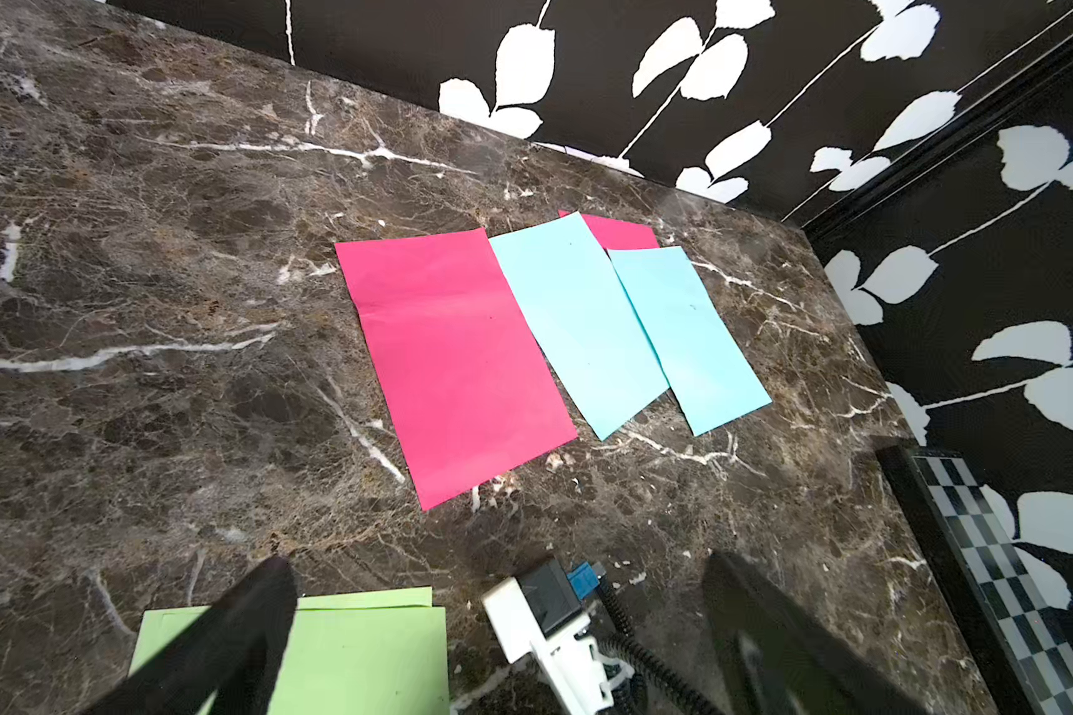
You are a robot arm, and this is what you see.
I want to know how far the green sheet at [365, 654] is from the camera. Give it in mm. 235 mm or so.
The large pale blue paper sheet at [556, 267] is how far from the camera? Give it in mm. Its depth is about 447 mm.
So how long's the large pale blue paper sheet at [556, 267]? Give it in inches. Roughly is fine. That's around 8 in.
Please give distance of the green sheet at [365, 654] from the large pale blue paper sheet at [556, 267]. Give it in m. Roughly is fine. I get 0.34 m.
